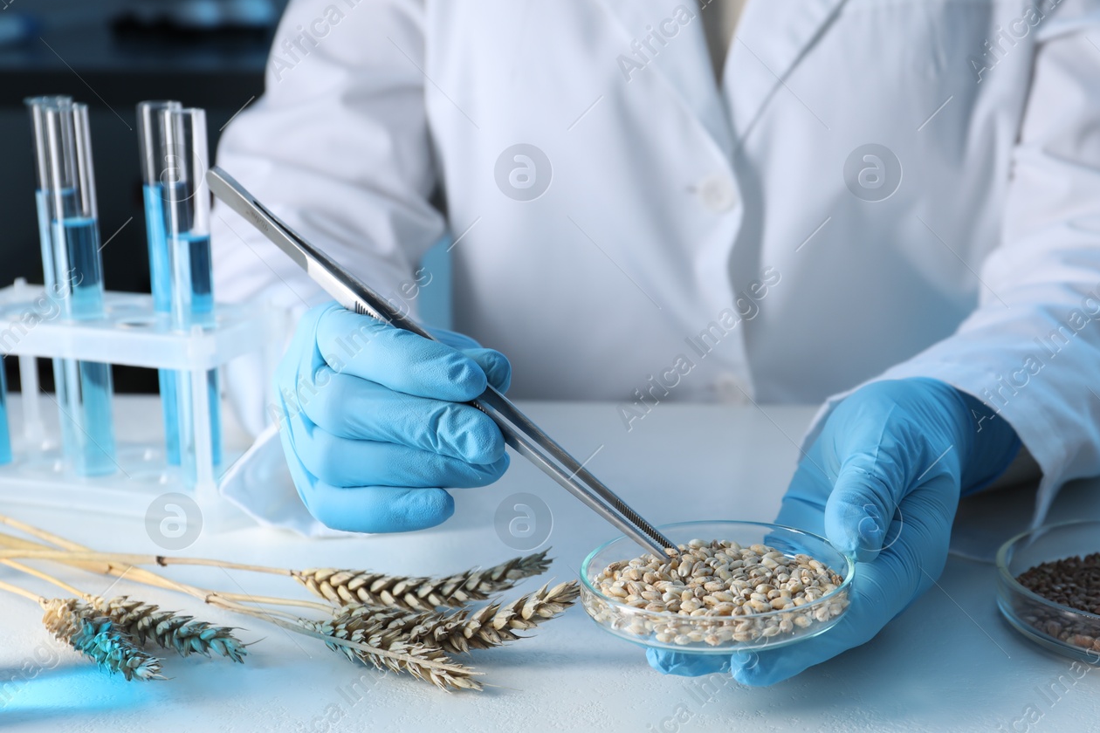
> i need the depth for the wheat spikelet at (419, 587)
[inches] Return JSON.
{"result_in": 20}
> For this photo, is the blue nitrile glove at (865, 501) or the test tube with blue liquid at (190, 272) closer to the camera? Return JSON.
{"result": "blue nitrile glove"}
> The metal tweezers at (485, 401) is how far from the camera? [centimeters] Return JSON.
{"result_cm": 53}
